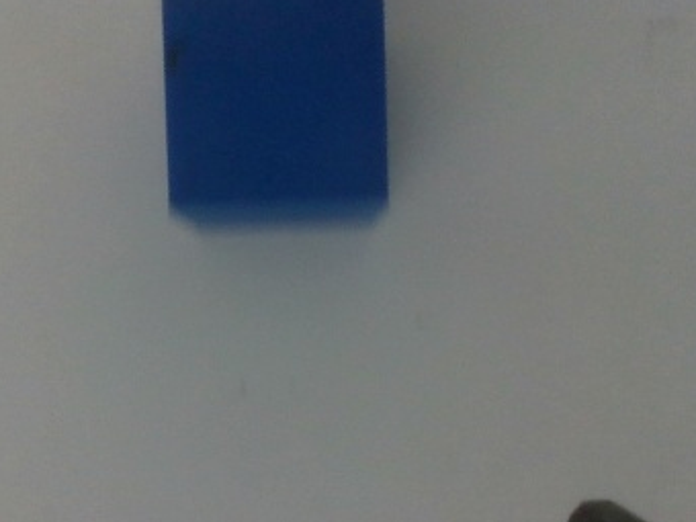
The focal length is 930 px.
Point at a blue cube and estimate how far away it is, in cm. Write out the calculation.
Location: (277, 99)
Endpoints: (166, 104), (385, 99)
Span in pixels = √((385 − 166)² + (104 − 99)²) = 219 px
Physical span ≈ 5.0 cm
Distance = focal length × physical span / span in pixels = 930 × 5.0 / 219 = 21.2 cm
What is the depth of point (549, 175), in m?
0.26
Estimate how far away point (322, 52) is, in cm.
21.2
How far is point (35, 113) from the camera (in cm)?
26.7
